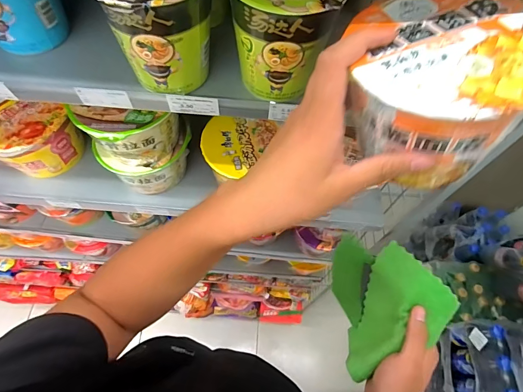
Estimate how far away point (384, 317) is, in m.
0.397
